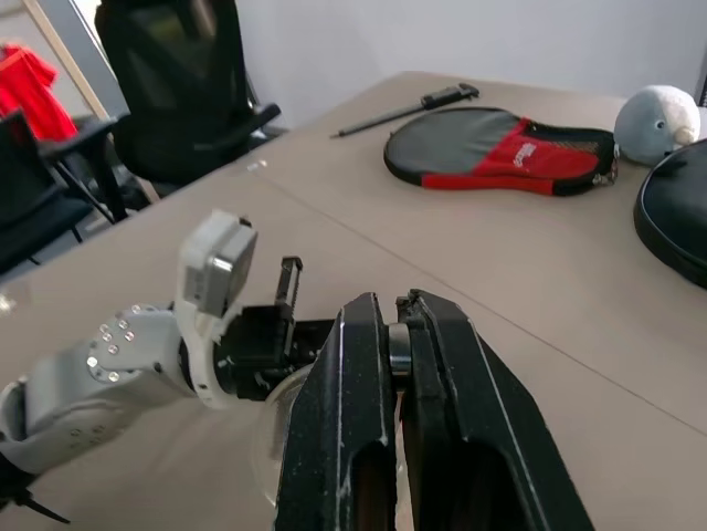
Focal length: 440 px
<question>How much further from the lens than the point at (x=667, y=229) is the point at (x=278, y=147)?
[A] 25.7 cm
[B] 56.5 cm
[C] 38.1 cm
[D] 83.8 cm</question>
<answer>[C] 38.1 cm</answer>
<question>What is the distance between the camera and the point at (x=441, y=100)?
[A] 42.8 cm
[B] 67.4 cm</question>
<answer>[B] 67.4 cm</answer>
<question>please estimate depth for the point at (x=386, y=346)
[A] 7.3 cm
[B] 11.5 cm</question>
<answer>[A] 7.3 cm</answer>
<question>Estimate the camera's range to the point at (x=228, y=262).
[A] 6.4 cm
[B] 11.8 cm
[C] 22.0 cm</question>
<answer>[C] 22.0 cm</answer>
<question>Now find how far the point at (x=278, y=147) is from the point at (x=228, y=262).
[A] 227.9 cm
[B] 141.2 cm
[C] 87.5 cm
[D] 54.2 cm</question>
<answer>[D] 54.2 cm</answer>
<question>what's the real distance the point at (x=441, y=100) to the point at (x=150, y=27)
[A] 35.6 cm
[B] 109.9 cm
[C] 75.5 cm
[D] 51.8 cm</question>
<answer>[C] 75.5 cm</answer>
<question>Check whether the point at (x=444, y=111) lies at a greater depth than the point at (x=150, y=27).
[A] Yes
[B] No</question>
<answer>[B] No</answer>
